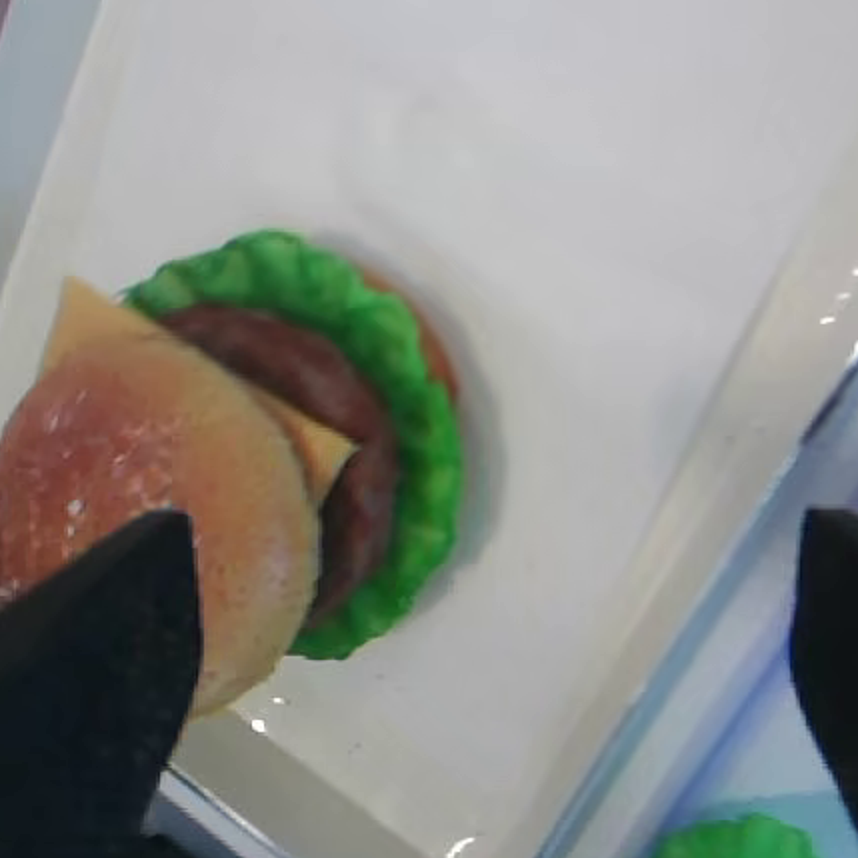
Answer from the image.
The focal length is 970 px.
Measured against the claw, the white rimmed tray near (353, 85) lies left.
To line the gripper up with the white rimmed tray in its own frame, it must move 0.043 m up.
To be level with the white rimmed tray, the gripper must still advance 0.179 m.
